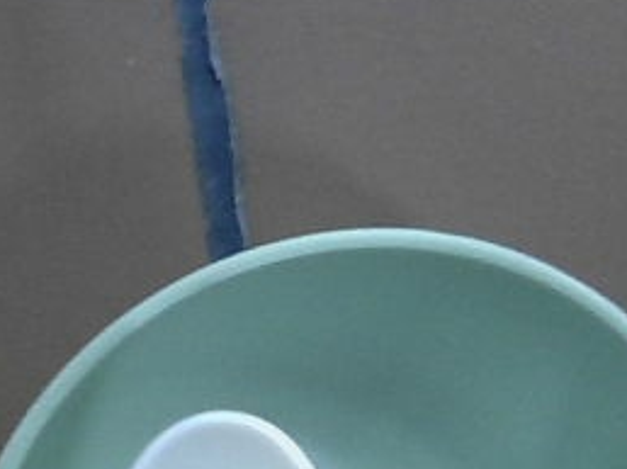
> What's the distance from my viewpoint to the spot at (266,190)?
Its depth is about 237 millimeters.
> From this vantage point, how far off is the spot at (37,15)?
227 millimeters, roughly.
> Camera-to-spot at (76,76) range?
229 millimeters, roughly.
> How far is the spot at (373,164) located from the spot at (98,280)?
Close to 61 millimeters.
